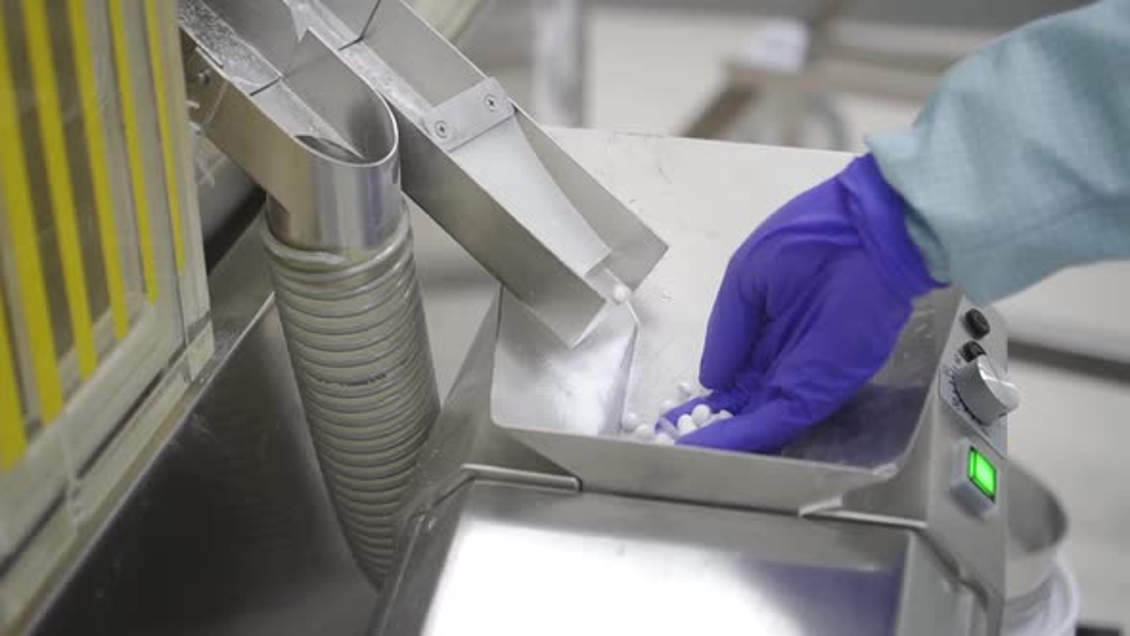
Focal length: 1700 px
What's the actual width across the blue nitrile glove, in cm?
9.6
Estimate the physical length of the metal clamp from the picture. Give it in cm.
4.9
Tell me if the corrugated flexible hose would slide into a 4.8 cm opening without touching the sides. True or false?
false
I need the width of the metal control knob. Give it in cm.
2.9
